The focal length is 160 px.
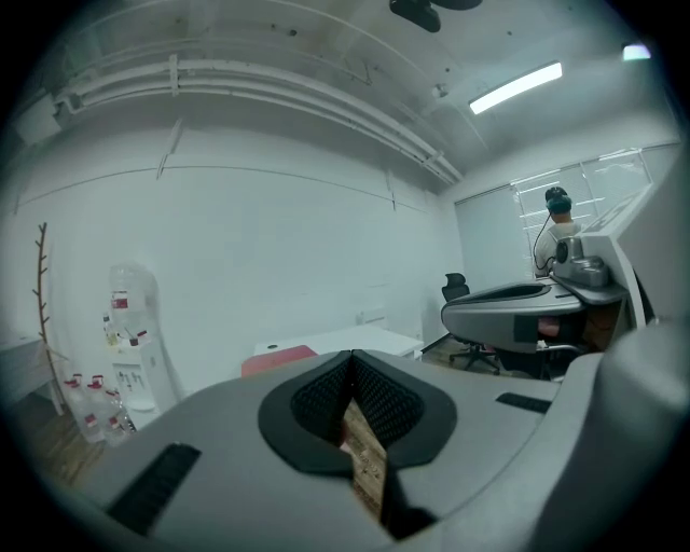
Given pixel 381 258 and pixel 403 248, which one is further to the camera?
pixel 403 248

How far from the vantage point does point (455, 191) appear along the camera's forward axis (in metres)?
2.294

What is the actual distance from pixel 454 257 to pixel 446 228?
0.525 m

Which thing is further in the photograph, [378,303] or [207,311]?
[378,303]

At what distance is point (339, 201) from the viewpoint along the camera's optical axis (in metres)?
1.506

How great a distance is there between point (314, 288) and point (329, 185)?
0.988 metres

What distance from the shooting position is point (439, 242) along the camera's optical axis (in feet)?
8.105

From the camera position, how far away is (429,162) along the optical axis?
179.8 cm

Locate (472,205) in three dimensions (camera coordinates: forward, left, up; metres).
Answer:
(2.114, -2.035, 1.107)

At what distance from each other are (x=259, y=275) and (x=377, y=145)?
224.7 cm

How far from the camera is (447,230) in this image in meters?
2.507

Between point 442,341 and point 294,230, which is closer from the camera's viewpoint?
point 294,230

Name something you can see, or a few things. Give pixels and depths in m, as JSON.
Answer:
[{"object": "desk", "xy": [367, 342], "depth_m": 0.945}]

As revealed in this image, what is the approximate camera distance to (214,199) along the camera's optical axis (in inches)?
36.84

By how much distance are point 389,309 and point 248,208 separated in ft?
5.475

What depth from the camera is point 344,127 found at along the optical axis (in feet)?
5.326

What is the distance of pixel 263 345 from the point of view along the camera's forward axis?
0.925m

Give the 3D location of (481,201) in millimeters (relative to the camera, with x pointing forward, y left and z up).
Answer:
(1982, -2112, 1143)
